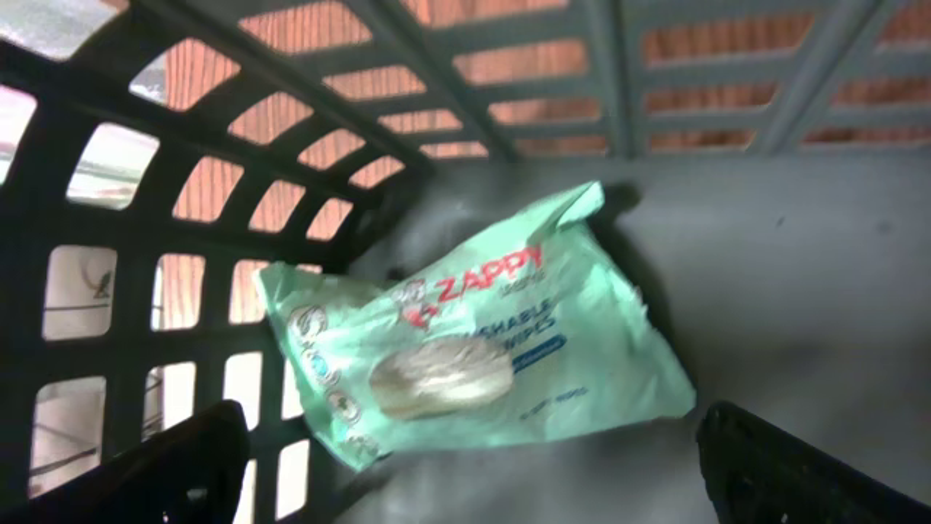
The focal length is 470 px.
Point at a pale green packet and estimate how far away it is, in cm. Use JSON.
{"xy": [528, 288], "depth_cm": 12.9}
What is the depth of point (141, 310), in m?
0.12
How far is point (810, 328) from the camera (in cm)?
13.3
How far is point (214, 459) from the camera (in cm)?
8.7
